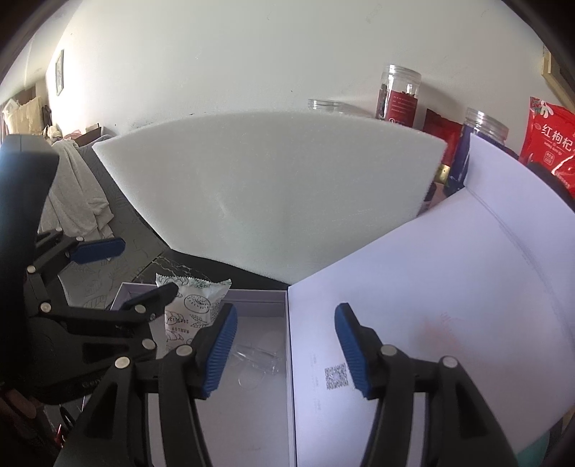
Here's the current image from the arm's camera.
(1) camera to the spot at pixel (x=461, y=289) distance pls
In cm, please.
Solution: Around 11.9 centimetres
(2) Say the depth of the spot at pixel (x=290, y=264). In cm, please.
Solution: Around 27.7 centimetres
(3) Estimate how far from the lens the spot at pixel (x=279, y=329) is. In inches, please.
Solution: Around 10.4 inches
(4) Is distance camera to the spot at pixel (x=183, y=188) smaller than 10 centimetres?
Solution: No
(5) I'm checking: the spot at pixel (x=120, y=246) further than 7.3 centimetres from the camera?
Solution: Yes
